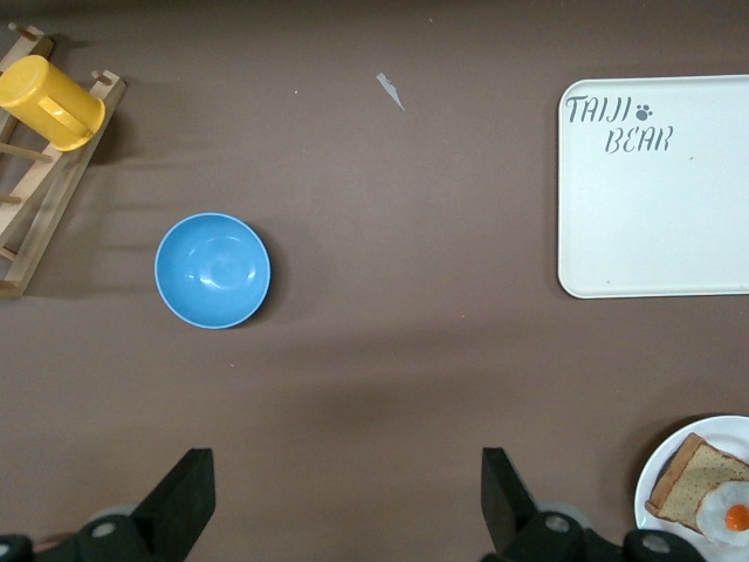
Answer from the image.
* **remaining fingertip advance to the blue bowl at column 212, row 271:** 401 millimetres
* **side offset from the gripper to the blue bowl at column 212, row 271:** Left: 196 millimetres
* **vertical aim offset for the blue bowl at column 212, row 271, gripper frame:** Up: 46 millimetres
